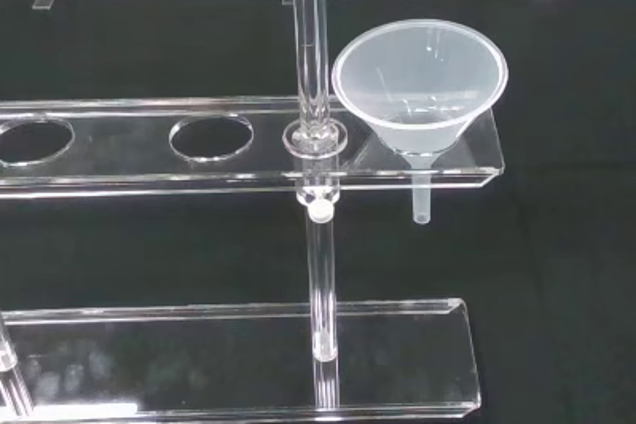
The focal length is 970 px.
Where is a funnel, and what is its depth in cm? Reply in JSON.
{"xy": [420, 96], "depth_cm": 53.1}
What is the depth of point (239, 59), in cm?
93.5
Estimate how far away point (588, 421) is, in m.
0.612
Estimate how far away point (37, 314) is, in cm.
67.7
